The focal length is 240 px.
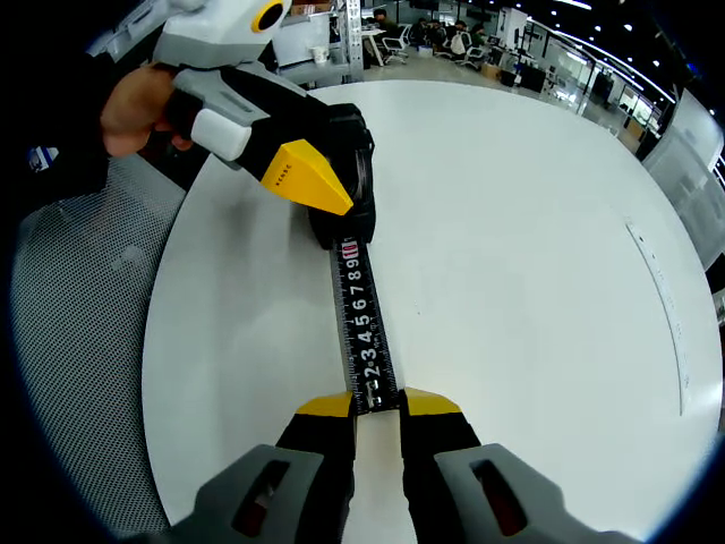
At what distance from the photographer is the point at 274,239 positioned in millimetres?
183

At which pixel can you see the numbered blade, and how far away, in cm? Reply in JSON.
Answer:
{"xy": [364, 323], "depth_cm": 13.0}

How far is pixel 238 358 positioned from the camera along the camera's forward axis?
0.138 metres

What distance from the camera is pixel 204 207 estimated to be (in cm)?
21.2

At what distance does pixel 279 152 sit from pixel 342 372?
0.125m

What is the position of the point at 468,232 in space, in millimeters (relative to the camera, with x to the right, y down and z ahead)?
(77, -36, 179)

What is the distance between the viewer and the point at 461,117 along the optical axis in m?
0.287

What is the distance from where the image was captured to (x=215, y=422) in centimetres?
11.5

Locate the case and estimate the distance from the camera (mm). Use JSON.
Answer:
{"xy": [354, 154], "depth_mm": 130}

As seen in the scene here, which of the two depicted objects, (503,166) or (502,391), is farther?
(503,166)

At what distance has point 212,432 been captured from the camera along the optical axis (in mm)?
112

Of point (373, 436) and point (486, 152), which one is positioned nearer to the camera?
point (373, 436)

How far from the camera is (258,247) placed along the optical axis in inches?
7.08

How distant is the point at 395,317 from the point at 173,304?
18.9 cm

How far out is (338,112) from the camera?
0.126m

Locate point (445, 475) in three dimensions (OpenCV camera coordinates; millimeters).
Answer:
(21, 55, 48)

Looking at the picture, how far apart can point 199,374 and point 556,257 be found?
30.2cm

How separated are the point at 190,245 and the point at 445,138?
310mm

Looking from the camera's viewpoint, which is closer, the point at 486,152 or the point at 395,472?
the point at 395,472
